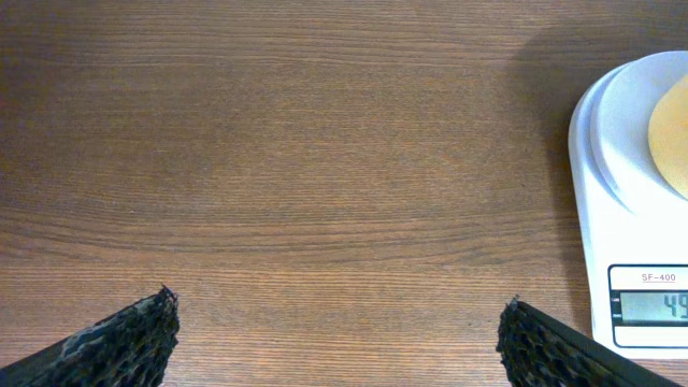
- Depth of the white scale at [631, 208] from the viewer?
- 0.241 metres
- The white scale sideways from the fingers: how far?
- Right by 0.201 metres
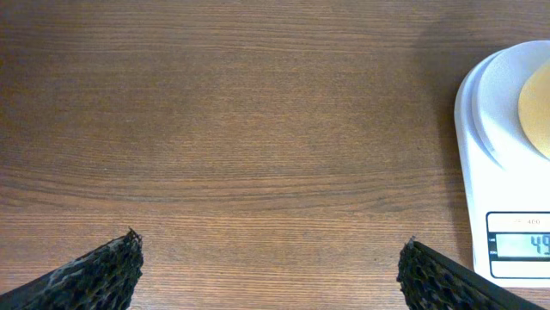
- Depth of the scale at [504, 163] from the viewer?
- 0.239 metres
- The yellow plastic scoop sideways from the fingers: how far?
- Right by 0.201 metres
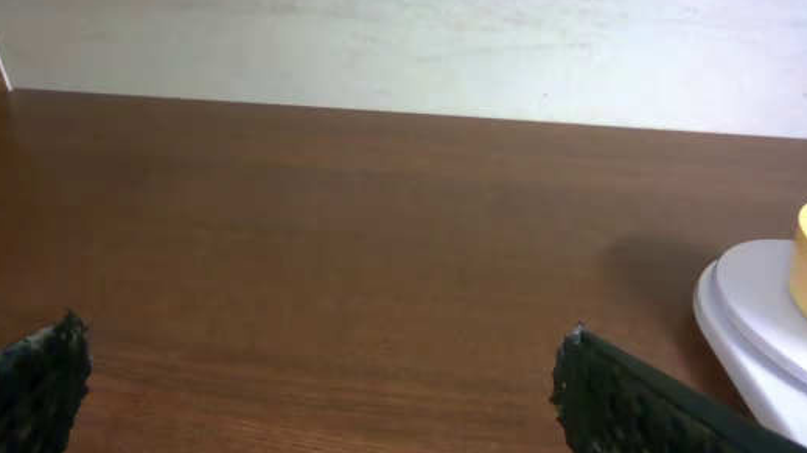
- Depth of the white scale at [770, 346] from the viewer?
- 0.265 metres
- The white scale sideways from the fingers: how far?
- Right by 0.233 metres
